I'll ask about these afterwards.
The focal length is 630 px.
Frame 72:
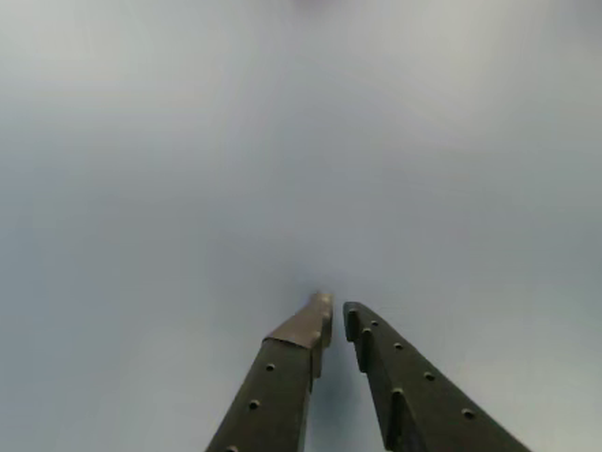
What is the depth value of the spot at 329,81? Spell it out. Seventeen centimetres.
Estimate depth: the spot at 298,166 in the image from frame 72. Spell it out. Sixteen centimetres.
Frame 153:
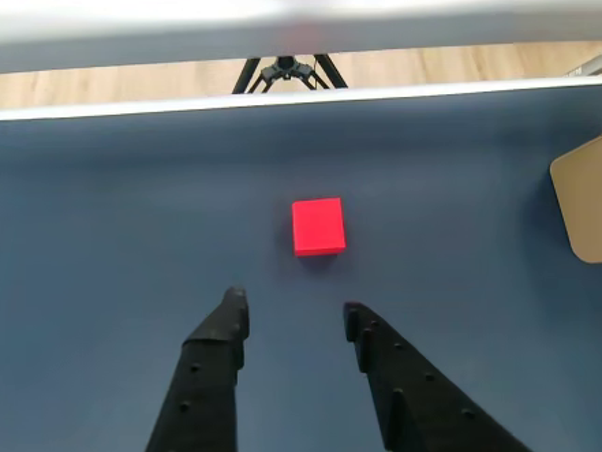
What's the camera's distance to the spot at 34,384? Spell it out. Twenty-eight centimetres.
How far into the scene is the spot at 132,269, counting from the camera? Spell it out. Thirty centimetres.
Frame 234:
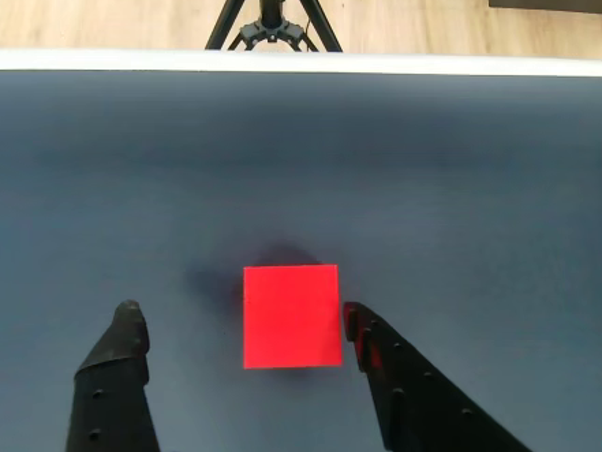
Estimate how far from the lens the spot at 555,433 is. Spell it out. Nineteen centimetres.
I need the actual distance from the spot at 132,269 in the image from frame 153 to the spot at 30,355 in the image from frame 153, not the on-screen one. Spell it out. Seven centimetres.
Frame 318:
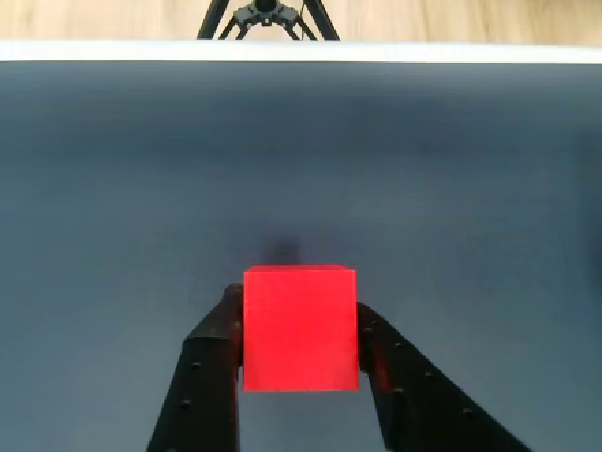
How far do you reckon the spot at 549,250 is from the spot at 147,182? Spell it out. Fourteen centimetres.
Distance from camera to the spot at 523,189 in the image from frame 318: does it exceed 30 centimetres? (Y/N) N.
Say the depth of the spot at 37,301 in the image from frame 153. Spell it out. Thirty centimetres.
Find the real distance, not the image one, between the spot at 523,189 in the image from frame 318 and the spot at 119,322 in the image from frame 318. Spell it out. Fifteen centimetres.
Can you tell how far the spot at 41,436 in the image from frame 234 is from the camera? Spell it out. Eighteen centimetres.
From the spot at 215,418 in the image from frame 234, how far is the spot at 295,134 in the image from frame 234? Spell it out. Ten centimetres.
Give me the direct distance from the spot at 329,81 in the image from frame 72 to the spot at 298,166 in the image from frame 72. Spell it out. Three centimetres.
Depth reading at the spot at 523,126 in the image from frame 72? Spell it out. Sixteen centimetres.
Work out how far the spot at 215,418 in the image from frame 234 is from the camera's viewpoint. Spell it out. Eighteen centimetres.
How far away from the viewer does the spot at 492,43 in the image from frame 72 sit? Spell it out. Seventeen centimetres.
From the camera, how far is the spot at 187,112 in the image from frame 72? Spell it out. Seventeen centimetres.
